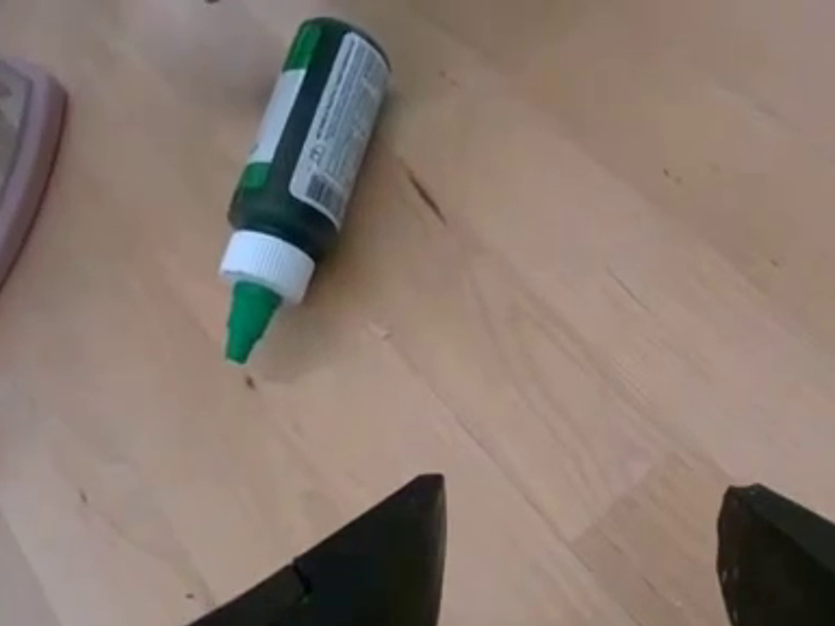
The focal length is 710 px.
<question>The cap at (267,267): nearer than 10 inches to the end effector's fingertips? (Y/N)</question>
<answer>Y</answer>
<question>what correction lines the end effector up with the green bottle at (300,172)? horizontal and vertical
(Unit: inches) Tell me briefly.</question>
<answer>Shift it 3.2 inches to the left and 1.6 inches up.</answer>
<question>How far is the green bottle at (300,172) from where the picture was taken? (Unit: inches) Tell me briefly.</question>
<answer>Around 8.8 inches.</answer>
